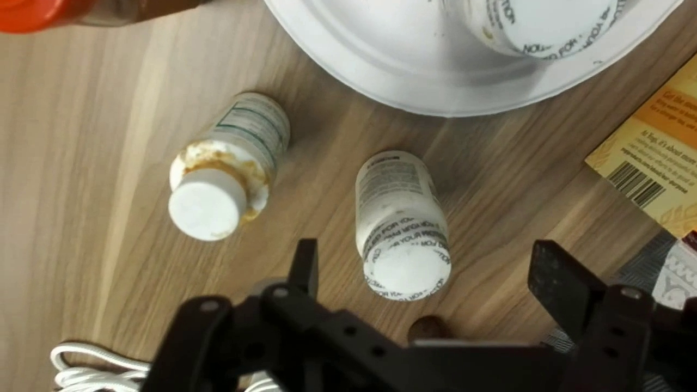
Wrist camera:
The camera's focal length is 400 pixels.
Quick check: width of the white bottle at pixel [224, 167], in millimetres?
37 mm or so.
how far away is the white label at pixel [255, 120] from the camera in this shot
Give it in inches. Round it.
7 in from the camera.
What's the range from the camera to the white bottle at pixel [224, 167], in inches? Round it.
6 in.
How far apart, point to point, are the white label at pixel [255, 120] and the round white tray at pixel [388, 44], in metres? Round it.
They're about 0.08 m apart.
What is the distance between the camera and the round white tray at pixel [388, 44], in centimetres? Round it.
About 20 cm from the camera.
